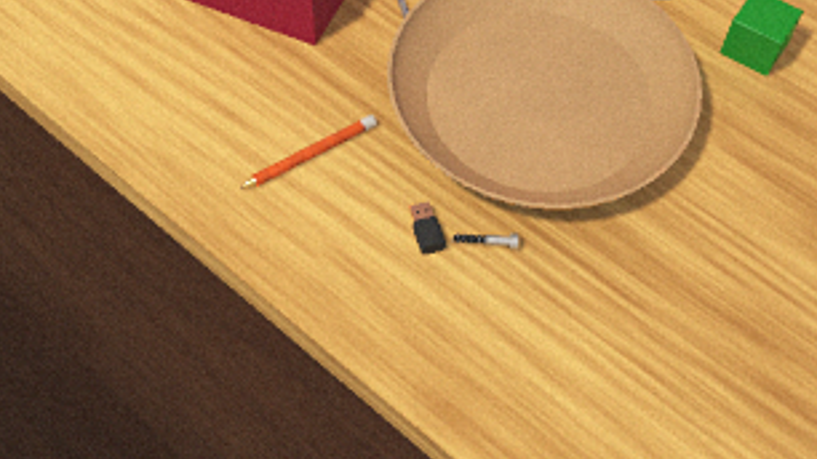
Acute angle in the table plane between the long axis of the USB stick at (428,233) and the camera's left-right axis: 75°
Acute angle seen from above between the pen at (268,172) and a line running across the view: 33°
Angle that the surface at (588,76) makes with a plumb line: 90°
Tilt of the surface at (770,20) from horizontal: 1°
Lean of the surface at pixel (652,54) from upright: 52°
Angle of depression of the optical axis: 59°
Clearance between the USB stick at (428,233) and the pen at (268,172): 2.4 inches
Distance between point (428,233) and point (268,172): 4.1 inches
